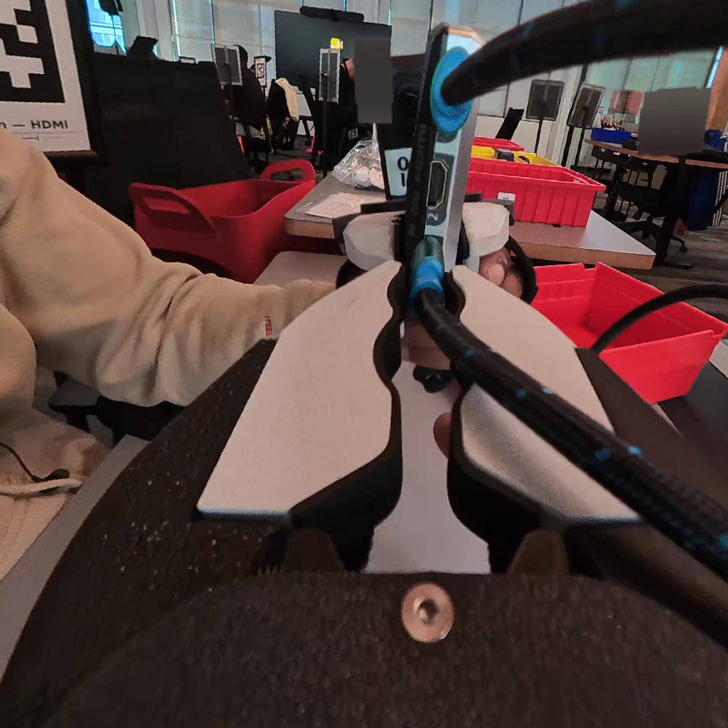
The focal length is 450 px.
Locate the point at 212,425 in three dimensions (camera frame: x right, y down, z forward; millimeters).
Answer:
(-24, 9, 82)

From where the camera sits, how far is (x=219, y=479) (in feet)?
0.243

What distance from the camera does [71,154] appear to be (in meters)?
0.718

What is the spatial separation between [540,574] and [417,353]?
20.3cm

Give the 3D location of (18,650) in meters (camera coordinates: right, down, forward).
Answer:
(-0.036, 0.030, 0.061)

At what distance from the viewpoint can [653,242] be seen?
3.519 metres

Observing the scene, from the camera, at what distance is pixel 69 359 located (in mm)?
424

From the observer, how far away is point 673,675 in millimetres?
46

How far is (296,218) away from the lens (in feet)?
2.802

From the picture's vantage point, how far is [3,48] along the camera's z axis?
60.4 centimetres

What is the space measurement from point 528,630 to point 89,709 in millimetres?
43

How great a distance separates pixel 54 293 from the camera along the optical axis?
392 millimetres

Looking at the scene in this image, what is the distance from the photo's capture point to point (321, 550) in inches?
2.51

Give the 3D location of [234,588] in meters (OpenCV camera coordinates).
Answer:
(-0.014, 0.024, 0.058)
